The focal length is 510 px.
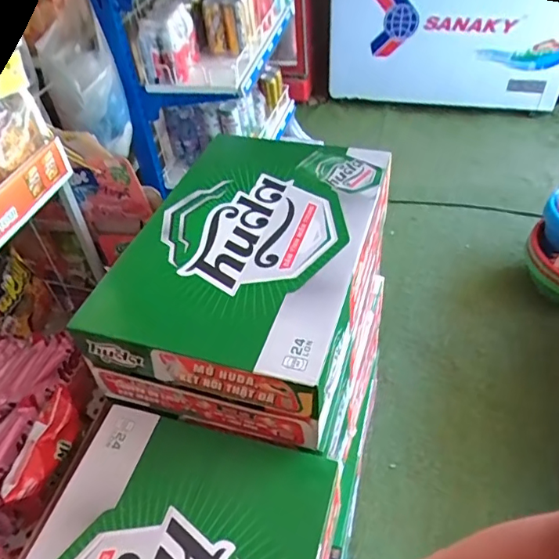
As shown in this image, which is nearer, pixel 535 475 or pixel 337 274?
pixel 337 274

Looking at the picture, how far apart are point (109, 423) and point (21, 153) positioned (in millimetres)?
313

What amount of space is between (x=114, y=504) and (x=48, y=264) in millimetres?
425

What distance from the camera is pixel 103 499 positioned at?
20.40 inches

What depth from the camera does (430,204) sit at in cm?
211.0

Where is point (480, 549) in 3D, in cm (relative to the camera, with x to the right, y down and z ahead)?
(15.4, 20.8, 39.3)

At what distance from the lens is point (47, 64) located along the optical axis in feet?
3.81

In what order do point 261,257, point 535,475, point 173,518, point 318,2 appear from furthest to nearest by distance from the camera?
point 318,2
point 535,475
point 261,257
point 173,518

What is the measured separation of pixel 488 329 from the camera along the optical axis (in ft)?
5.88

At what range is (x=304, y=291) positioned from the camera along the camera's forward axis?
53.9cm

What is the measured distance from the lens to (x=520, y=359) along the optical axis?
5.665ft

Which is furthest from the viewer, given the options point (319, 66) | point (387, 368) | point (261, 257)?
point (319, 66)

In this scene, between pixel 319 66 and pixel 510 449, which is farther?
pixel 319 66

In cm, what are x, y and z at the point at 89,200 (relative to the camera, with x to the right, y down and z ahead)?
(-25.7, -10.7, 69.4)

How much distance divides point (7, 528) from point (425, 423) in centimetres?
124.9

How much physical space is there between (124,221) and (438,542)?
119.1 centimetres

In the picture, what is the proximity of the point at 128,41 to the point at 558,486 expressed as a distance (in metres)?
1.64

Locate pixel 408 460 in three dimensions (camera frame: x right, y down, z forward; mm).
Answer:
(376, 528, 1492)

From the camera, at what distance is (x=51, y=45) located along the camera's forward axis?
1.18 metres

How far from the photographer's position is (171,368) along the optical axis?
0.51 m

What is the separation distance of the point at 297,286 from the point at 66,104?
0.90 m

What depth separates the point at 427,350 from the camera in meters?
1.72

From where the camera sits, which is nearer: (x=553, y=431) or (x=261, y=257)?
(x=261, y=257)
